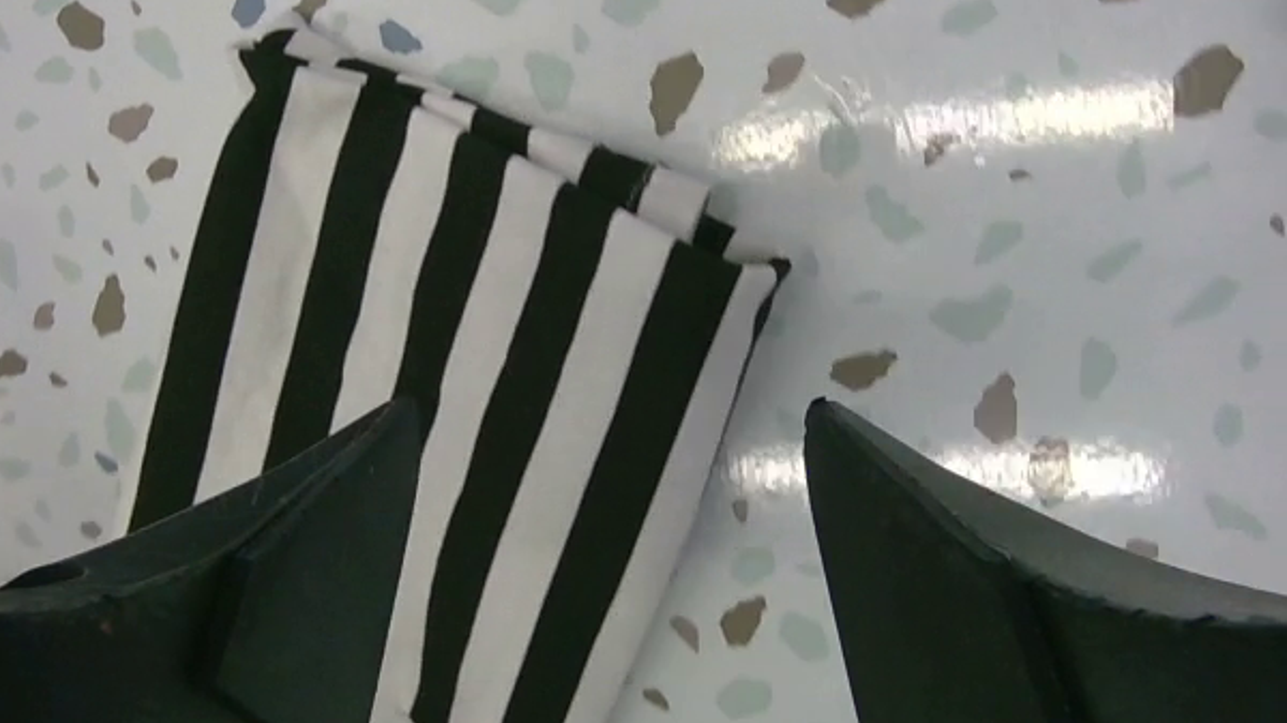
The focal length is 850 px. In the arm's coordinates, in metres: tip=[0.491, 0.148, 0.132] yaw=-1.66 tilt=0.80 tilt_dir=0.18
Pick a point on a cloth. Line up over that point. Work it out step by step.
Cloth: pixel (402, 241)
Spot straight below the gripper: (689, 356)
Offset right in the picture ~ -0.093 m
Offset up in the picture ~ 0.029 m
Picture right, in the arm's axes = (cos(yaw), sin(yaw)) = (cos(-1.66), sin(-1.66)) = (-0.089, -0.996)
Picture up, in the arm's axes = (-sin(yaw), cos(yaw)) = (0.996, -0.089)
Move = offset right * picture right + offset up * picture up = -0.093 * (-0.089, -0.996) + 0.029 * (0.996, -0.089) = (0.037, 0.090) m
Goal = tip + move = (0.491, 0.148) + (0.037, 0.090) = (0.528, 0.238) m
Distance to move = sqrt(0.037**2 + 0.090**2) = 0.097 m
Lined up already (within 0.02 m)? 0.097 >= 0.02, so no
